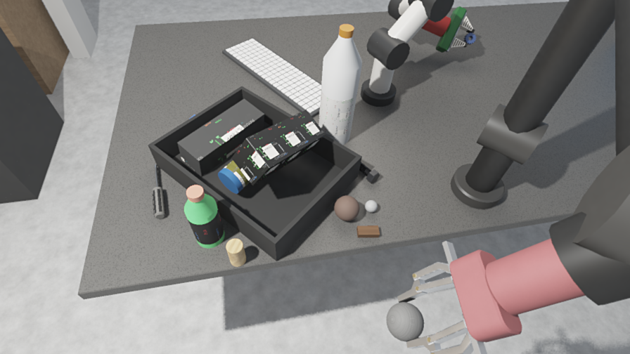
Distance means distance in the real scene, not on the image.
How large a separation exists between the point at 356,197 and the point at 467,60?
743 millimetres

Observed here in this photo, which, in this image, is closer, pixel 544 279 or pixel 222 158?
pixel 544 279

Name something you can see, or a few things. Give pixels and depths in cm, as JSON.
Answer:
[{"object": "bottle", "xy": [339, 86], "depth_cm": 80.6}, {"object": "cylinder", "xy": [236, 252], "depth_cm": 68.4}, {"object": "box", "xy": [221, 137], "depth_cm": 85.9}, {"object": "ball", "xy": [405, 321], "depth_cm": 39.6}]

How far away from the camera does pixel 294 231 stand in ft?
2.401

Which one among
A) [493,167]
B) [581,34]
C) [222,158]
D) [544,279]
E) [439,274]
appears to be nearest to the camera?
[544,279]

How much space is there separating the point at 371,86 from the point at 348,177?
0.356m

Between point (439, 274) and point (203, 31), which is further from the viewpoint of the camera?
point (439, 274)

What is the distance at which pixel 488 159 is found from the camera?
0.767 m

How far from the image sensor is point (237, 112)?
2.988ft

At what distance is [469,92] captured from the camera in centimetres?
113.5

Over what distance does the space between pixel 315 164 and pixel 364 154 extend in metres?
0.137

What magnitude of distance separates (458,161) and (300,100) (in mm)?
471

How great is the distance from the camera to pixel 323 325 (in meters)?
1.420

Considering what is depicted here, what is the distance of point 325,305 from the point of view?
1.472m

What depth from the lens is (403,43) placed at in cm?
92.6

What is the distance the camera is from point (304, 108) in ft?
3.364

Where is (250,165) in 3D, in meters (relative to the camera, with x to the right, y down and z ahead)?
(-0.128, -0.023, 0.710)

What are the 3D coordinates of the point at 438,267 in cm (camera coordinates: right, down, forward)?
(13.6, 10.0, 39.4)
